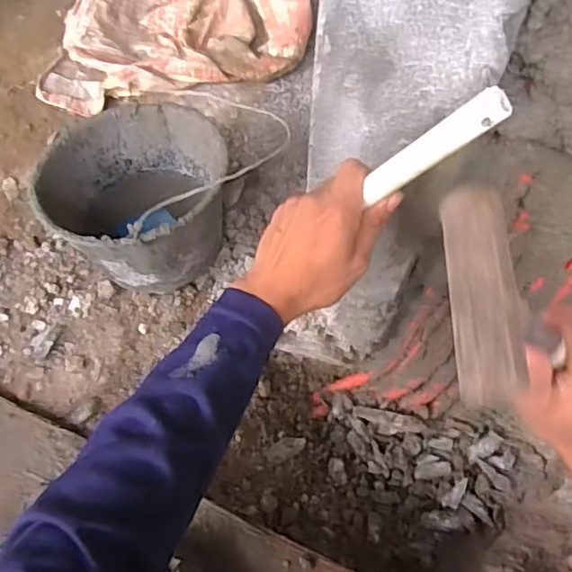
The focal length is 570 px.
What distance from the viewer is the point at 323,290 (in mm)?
427

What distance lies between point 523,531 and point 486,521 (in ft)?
0.195

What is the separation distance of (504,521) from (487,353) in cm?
67.9

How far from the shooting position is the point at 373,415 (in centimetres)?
90.7

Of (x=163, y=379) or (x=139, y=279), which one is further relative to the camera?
(x=139, y=279)

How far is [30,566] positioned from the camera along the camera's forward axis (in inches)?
12.29

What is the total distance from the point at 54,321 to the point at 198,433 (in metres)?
0.529

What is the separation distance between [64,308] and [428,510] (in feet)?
2.021

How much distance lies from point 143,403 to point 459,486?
2.090 ft

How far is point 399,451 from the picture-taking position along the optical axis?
892mm

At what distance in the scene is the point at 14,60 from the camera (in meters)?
1.056

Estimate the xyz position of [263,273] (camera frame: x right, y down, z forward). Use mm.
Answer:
(-17, -9, 435)

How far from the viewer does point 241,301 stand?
16.81 inches

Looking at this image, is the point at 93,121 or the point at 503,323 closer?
the point at 503,323

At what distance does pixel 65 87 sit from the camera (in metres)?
1.015

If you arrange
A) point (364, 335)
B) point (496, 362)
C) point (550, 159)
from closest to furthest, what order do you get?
point (496, 362), point (550, 159), point (364, 335)

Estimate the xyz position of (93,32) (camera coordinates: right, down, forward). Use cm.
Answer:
(-33.5, -44.1, 99.8)

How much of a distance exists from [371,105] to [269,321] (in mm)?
178

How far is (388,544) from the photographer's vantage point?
81.3 cm

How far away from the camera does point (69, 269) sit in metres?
0.878

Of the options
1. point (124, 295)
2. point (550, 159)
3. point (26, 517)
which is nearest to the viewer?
point (26, 517)

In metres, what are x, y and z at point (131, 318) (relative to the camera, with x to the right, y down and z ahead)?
(-0.228, 0.049, 0.847)

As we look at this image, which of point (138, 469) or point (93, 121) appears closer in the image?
point (138, 469)
